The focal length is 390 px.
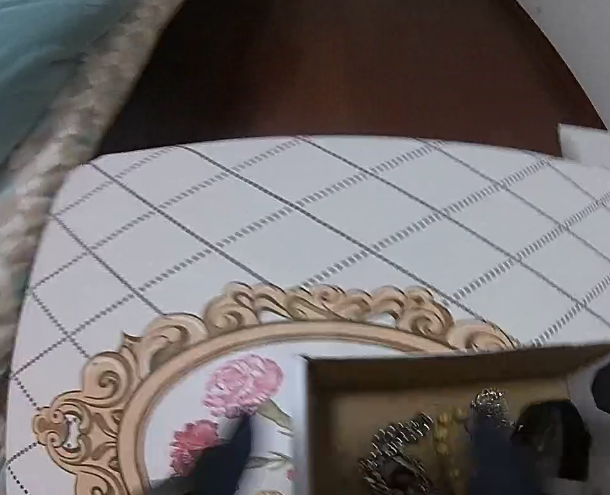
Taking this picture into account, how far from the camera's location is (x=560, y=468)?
0.494ft

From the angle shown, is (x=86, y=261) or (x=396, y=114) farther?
(x=396, y=114)

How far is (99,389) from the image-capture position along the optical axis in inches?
8.59

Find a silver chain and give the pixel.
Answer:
[396,459]

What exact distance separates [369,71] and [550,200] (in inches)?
35.50

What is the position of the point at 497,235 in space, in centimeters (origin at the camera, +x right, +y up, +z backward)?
(13.8, 1.2, -25.9)

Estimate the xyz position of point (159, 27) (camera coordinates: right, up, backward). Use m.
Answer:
(-0.239, 0.355, -0.520)

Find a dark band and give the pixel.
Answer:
(549, 424)

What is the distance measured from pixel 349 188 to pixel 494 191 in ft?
0.372

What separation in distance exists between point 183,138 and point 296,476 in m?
0.939

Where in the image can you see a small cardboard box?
(440, 373)

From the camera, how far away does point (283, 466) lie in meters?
0.193

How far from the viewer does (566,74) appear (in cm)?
99.1

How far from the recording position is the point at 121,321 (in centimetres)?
24.0

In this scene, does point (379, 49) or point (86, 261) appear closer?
point (86, 261)

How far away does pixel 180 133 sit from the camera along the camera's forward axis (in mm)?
947

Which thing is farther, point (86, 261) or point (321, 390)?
point (86, 261)

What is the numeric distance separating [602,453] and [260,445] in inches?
7.93

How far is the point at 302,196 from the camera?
0.917 feet

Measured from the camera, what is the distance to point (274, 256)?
0.257m

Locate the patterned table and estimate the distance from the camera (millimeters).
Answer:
(332,207), 273 millimeters
